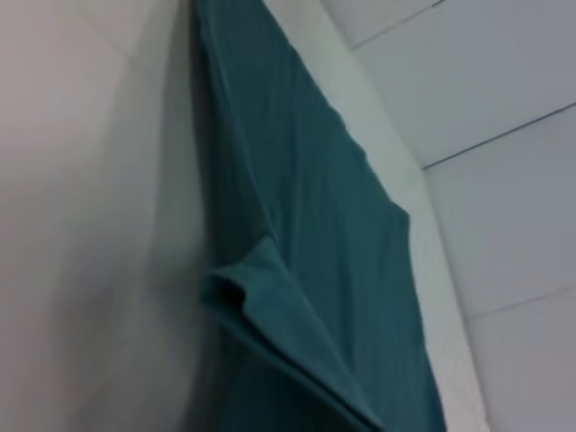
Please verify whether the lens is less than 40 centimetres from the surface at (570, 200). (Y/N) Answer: N
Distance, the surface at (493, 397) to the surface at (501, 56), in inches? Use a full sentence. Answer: The distance from the surface at (493, 397) to the surface at (501, 56) is 24.2 inches.
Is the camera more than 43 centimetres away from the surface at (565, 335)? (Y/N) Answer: Y
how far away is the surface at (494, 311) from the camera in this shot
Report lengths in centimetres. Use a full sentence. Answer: In camera coordinates, the surface at (494, 311) has a depth of 101.9 centimetres.
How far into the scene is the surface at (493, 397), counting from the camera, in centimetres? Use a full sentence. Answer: The surface at (493, 397) has a depth from the camera of 94.8 centimetres.
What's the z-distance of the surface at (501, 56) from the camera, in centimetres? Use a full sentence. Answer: The surface at (501, 56) has a depth from the camera of 102.8 centimetres.
